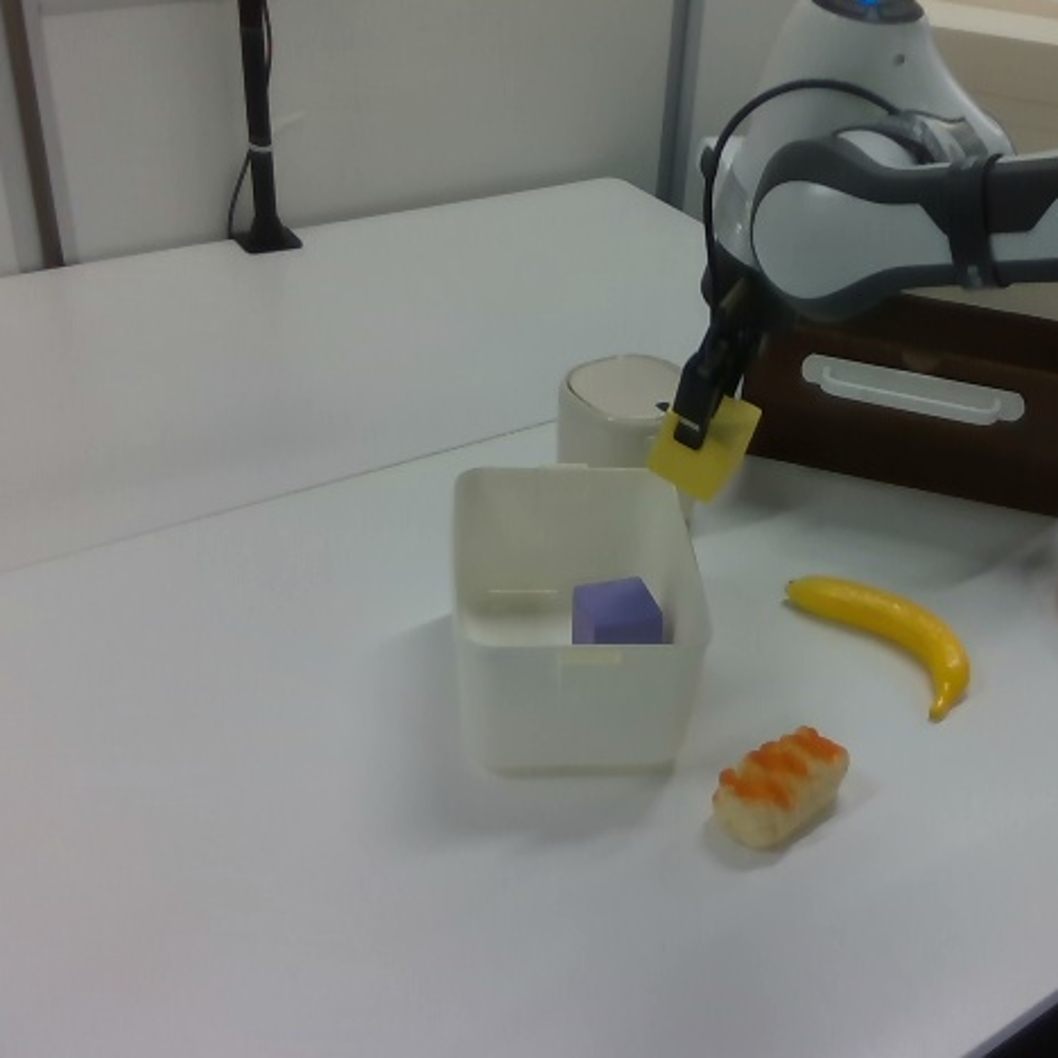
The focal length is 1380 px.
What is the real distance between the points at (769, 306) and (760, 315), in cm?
1.0
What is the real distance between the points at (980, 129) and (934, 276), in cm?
13.5
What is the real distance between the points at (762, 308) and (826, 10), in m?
0.209
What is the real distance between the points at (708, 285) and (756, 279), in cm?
4.3
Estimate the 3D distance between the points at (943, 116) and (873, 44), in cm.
5.8
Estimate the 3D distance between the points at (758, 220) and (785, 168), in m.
0.032
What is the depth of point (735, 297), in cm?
93.7
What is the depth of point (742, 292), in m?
0.932
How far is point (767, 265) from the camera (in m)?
0.777
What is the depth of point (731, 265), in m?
0.925
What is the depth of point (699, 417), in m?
0.988
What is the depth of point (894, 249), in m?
0.726
